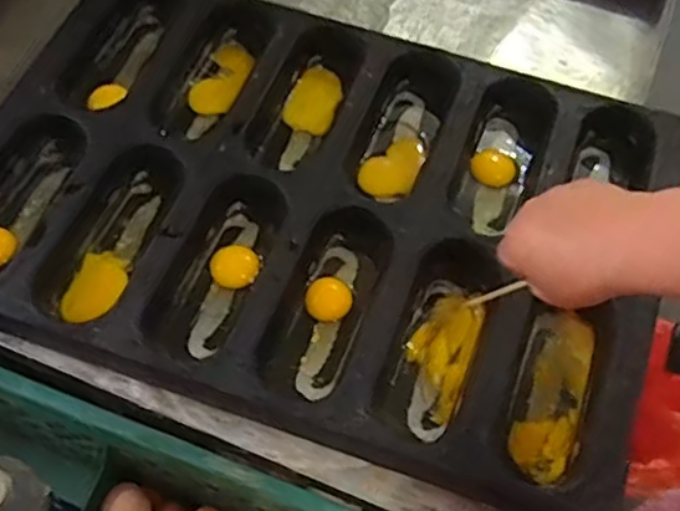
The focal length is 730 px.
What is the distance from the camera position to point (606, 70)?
2.630 ft

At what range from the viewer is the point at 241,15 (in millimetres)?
782

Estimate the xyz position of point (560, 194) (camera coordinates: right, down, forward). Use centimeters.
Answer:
(13.9, -3.8, 46.5)

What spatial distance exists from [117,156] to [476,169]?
1.079 ft

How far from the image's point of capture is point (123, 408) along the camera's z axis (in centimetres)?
58.6

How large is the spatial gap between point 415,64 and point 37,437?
52.0cm

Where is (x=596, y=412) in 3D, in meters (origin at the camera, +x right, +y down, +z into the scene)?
(0.196, 0.120, 0.546)

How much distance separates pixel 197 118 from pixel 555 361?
40.5 cm

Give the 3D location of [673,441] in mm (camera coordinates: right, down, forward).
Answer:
(497, 278, 1057)

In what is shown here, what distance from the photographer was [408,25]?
816mm

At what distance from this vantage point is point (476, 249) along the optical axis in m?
0.62

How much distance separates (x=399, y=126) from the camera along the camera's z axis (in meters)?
0.73

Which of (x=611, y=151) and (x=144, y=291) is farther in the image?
(x=611, y=151)

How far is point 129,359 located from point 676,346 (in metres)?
0.39

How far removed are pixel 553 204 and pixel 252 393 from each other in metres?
0.25

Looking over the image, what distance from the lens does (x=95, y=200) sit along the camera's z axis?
667 millimetres

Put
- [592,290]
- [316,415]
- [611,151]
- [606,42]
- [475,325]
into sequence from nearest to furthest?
[592,290] → [316,415] → [475,325] → [611,151] → [606,42]

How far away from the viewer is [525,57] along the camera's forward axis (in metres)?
0.81

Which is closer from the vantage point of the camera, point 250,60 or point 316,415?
point 316,415

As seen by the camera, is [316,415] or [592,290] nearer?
[592,290]

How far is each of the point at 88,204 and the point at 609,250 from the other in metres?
0.45

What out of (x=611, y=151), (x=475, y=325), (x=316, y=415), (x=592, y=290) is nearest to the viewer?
(x=592, y=290)

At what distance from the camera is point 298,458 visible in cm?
55.6
